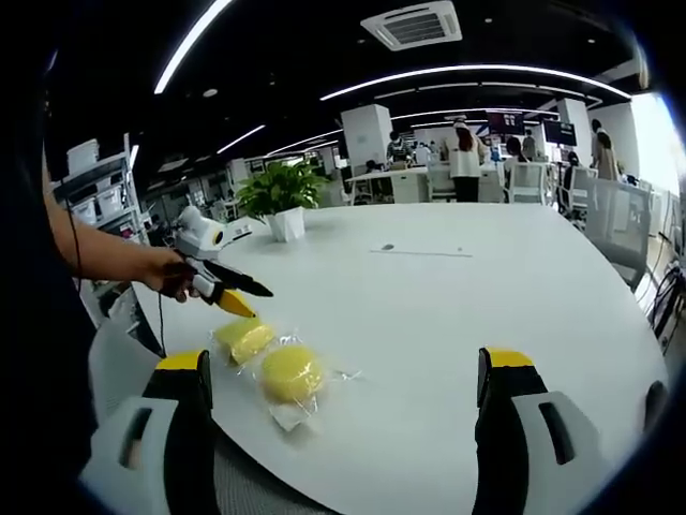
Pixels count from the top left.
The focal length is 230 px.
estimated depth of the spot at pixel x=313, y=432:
19.9 centimeters
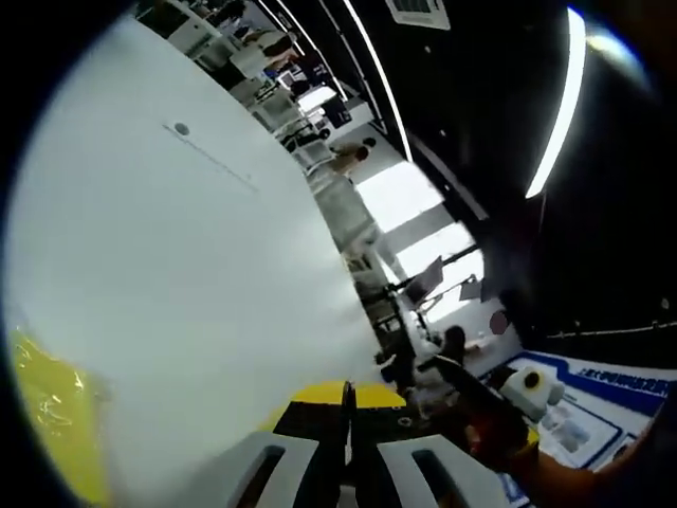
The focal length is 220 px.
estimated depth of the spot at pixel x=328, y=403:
8.4 centimeters
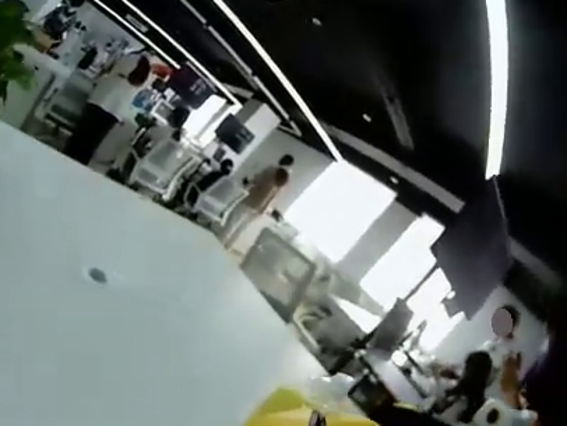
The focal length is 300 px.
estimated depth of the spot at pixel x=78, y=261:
45.6 centimeters
